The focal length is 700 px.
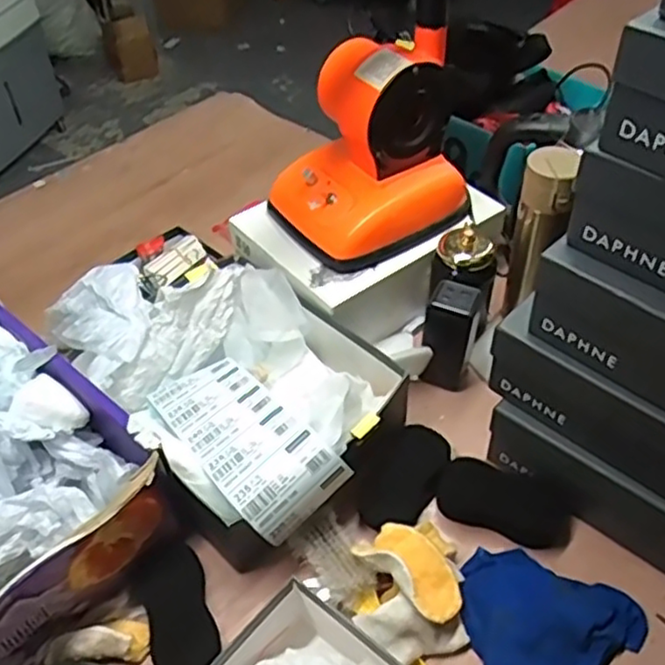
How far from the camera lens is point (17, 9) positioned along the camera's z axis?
84.77 inches

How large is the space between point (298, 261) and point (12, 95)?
184.5 cm

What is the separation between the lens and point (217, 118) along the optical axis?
1311 millimetres

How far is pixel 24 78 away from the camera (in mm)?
2260

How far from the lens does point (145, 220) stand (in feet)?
3.68

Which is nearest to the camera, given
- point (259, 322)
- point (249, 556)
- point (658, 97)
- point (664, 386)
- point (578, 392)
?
point (658, 97)

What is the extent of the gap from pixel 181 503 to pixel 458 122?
63.5 cm

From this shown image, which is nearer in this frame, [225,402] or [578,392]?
[578,392]

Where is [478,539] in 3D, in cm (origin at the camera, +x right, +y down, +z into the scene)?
(15.0, 21.3, 71.6)

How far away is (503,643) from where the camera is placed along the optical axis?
0.63m

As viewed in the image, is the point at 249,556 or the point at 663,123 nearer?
the point at 663,123

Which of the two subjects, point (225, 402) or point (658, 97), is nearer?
point (658, 97)

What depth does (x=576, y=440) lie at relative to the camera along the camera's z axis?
669mm

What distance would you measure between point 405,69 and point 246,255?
30.4 cm

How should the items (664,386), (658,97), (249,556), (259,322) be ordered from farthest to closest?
(259,322), (249,556), (664,386), (658,97)

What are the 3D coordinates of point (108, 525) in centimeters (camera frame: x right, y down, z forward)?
(-19.7, 17.0, 61.4)

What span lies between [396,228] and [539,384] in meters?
0.27

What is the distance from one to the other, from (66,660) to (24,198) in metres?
0.80

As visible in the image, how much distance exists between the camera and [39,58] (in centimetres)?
231.9

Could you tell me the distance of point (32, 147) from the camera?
7.971ft

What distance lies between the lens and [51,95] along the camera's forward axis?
243.3 cm

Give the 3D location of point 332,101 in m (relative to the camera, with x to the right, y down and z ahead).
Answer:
(0.001, -0.272, 0.818)

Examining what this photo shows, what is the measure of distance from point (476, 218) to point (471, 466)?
1.107 ft
